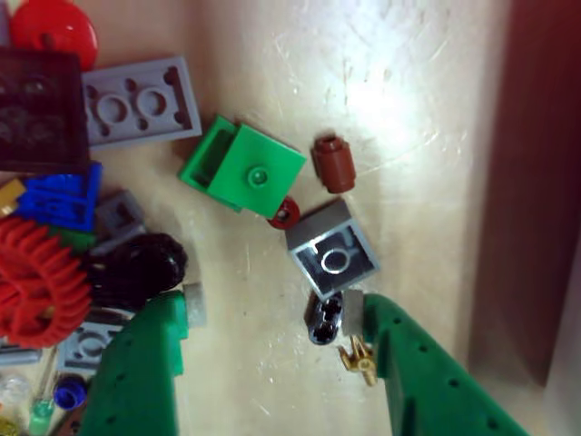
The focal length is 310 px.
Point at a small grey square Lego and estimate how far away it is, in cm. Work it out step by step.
Location: (328, 244)
Edges: (310, 216), (350, 285)
Apparent size = sqrt((350 - 310)^2 + (285 - 216)^2) = 80 px
Physical size ≈ 3.2 cm
Distance from the camera = focal length * physical size / apparent size = 310 * 3.2 / 80 = 12.4 cm
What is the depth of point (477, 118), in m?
0.111
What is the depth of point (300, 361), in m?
0.145
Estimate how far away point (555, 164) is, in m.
0.119
